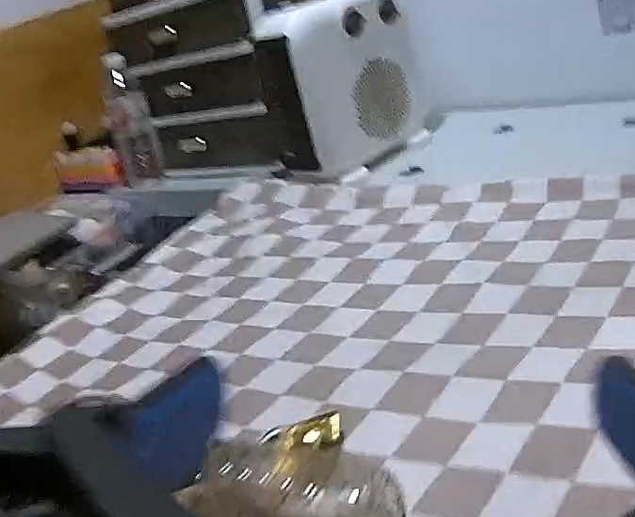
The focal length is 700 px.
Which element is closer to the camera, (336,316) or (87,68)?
(336,316)

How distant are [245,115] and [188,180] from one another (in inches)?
6.29

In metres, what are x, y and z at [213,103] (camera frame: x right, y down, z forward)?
(-0.162, -0.233, 1.051)

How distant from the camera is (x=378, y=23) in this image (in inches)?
34.61

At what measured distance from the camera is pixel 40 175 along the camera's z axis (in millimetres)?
1309

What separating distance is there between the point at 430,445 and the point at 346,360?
0.421 ft

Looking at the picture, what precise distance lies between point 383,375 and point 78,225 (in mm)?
742

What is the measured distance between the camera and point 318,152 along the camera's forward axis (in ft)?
2.800

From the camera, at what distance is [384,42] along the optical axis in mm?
892

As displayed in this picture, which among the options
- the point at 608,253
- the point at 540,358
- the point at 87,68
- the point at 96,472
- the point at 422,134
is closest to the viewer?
the point at 96,472

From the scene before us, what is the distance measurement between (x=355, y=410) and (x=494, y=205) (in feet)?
1.049

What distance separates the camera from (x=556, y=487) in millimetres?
349

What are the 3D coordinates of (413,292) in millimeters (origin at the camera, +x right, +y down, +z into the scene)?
(80, 29, 591)

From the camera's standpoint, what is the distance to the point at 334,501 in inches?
12.42

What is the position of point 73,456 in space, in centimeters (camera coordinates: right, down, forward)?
(-3.1, 2.5, 8.2)

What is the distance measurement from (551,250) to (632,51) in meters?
0.454

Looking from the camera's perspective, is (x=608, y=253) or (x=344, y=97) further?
(x=344, y=97)

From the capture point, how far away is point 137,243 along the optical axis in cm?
106.3

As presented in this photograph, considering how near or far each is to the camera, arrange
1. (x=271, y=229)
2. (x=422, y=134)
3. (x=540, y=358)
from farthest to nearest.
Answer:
(x=422, y=134), (x=271, y=229), (x=540, y=358)

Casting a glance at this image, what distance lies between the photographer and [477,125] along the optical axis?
3.189 feet

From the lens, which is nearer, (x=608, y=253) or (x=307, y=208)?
(x=608, y=253)

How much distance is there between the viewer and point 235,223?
2.771ft

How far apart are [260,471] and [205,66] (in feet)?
2.624
